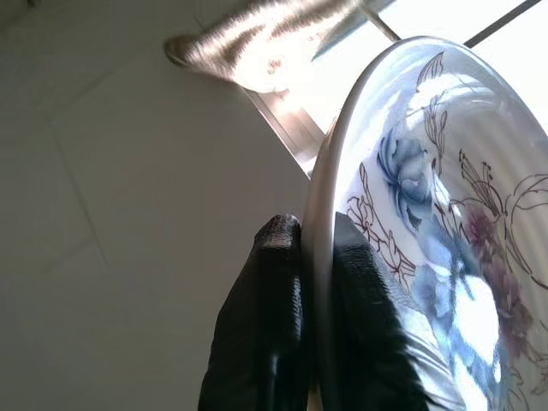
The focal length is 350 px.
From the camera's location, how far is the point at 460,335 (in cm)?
14.4

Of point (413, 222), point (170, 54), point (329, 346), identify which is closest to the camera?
point (329, 346)

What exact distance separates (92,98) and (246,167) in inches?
10.29

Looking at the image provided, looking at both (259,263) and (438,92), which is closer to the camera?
(259,263)

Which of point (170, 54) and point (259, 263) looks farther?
point (170, 54)

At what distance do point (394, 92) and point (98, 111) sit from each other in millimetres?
435

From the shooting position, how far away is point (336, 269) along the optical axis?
6.9cm

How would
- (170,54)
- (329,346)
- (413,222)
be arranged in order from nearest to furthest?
(329,346)
(413,222)
(170,54)

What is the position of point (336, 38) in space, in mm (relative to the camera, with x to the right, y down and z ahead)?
(88, -232, 489)

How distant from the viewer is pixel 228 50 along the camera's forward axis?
36.9cm

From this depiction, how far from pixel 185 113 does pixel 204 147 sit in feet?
0.18

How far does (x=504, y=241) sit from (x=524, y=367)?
5.9 cm

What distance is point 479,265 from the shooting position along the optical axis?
0.17 meters

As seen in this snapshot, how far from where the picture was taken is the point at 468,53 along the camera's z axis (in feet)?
0.47

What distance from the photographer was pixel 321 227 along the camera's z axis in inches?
2.97

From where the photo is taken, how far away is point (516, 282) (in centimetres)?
17.5

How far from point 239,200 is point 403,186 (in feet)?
0.75

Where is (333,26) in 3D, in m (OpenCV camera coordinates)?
(0.079, -0.232, 0.458)

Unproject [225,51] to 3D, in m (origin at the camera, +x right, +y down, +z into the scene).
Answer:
(-0.051, -0.159, 0.368)

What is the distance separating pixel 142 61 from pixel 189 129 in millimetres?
136

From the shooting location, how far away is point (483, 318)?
15.7 centimetres

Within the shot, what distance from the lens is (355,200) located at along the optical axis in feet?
0.41

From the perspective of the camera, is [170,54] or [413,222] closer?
[413,222]
